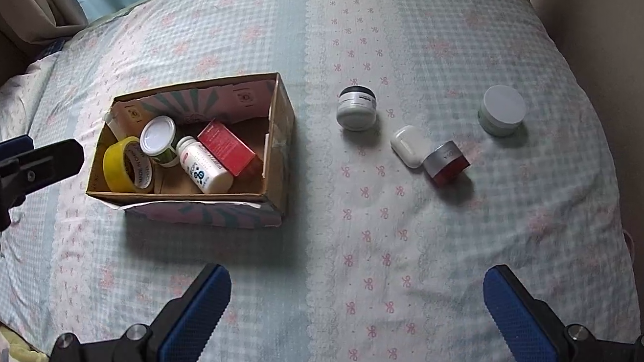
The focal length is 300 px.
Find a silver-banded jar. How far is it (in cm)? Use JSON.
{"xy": [357, 107], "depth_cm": 38.8}
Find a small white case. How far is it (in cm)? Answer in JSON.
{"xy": [409, 147], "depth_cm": 40.1}
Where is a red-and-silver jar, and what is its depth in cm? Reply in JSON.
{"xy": [448, 164], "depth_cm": 36.0}
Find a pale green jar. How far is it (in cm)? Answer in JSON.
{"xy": [501, 110], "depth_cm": 38.3}
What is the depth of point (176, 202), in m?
0.309
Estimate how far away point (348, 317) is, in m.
0.341
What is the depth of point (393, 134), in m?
0.427
